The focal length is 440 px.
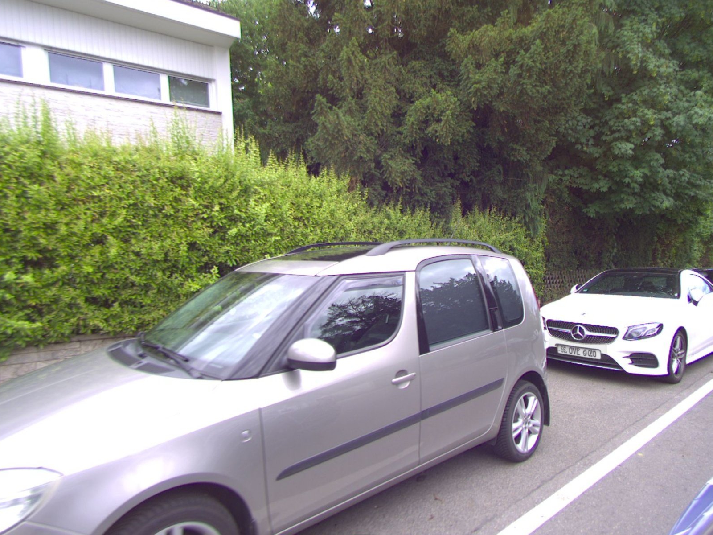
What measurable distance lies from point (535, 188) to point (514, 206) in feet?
3.43

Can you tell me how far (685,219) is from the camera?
15.8 meters

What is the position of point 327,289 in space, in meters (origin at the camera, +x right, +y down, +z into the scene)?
(-0.16, 0.11, 2.37)

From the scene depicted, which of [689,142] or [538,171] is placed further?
[689,142]

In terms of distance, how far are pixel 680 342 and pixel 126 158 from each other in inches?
276

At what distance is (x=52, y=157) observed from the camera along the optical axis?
4.48m

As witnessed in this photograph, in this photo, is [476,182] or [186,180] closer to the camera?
[186,180]

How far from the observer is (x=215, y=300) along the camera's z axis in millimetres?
3134

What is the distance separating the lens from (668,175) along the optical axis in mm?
9648

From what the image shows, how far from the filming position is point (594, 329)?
566 centimetres

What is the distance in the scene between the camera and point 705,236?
67.1 ft

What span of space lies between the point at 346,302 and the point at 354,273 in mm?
1539

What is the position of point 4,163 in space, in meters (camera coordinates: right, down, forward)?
(-3.30, -0.94, 4.22)

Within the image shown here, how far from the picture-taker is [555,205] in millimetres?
10856

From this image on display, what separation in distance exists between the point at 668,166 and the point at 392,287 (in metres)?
11.9

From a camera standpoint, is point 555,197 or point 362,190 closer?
point 362,190

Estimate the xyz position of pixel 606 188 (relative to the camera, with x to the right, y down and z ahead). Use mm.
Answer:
(6626, -2012, 11565)

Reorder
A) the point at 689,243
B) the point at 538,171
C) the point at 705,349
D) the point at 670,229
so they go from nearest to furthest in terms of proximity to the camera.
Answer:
the point at 705,349 → the point at 538,171 → the point at 670,229 → the point at 689,243

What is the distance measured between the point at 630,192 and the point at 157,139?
11155 millimetres

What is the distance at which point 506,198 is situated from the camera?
9273 millimetres

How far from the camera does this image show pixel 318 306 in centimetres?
397

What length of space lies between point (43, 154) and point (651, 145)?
1252 cm

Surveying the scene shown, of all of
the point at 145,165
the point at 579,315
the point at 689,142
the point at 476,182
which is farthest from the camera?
the point at 689,142
